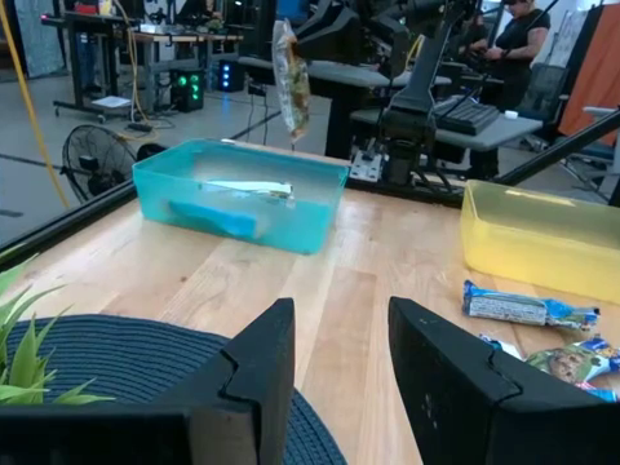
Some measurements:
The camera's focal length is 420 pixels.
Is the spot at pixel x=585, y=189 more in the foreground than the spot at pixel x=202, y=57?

Yes.

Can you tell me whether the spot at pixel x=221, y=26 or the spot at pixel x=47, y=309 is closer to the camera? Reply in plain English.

the spot at pixel x=47, y=309

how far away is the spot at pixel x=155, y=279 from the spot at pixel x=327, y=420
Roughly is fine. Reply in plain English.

I get 227 mm.

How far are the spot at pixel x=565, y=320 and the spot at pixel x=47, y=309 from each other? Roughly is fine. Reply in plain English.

It comes to 488 mm.

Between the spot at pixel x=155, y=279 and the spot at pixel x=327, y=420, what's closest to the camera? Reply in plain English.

The spot at pixel x=327, y=420 is closer to the camera.

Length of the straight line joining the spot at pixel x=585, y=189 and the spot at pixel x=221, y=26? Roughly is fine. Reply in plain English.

The distance is about 3733 mm.

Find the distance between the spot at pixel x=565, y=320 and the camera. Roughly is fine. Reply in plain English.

Estimated at 416 mm.

